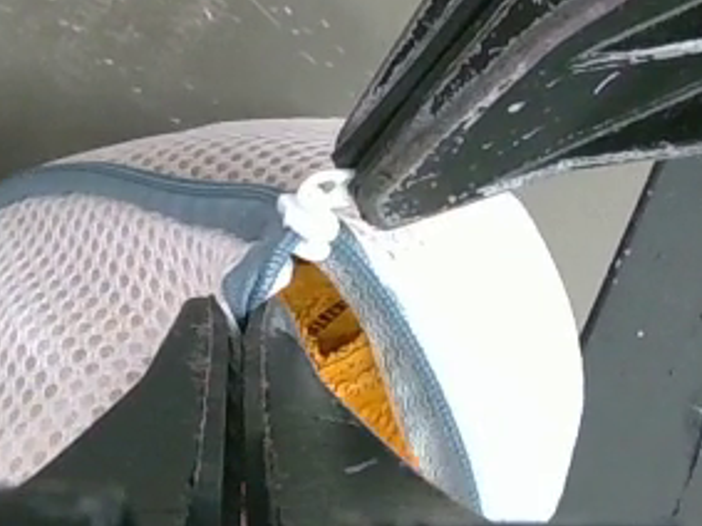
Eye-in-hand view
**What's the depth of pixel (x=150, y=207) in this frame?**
~0.167 meters.

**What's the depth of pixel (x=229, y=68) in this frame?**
~0.317 meters.

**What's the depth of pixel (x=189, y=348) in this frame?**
~0.119 meters.

